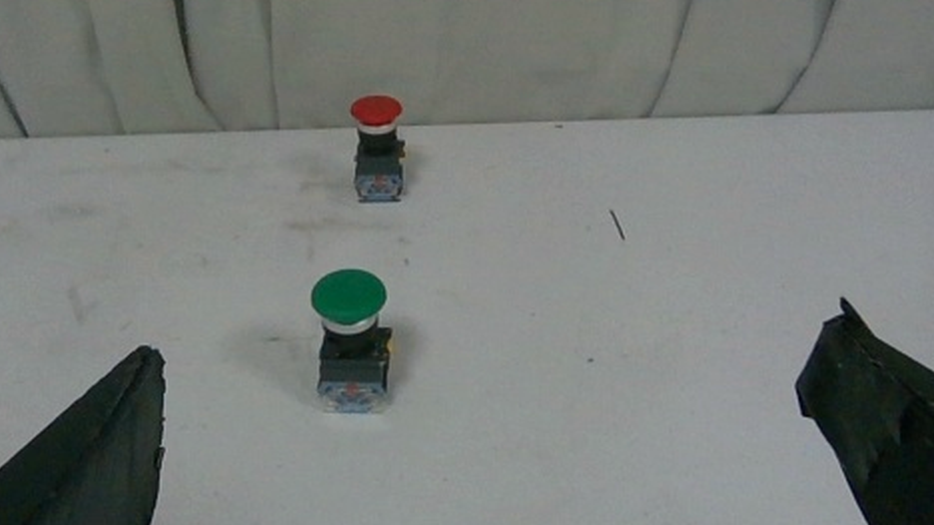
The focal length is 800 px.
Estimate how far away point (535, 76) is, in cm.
67.8
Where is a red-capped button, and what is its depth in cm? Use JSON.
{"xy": [376, 110], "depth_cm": 57.7}
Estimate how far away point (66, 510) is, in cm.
8.1
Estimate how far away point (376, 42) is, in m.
0.650
